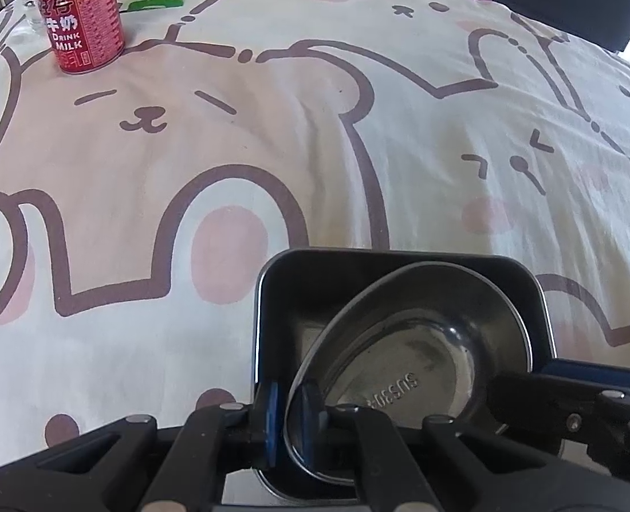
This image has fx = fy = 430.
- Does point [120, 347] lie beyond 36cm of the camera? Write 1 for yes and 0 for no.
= 0
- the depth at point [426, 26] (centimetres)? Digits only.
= 39.0
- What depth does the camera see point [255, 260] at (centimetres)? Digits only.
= 23.5
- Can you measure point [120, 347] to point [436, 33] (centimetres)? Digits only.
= 40.0
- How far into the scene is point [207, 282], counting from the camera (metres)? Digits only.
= 0.225
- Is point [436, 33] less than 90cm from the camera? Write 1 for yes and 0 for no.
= 1
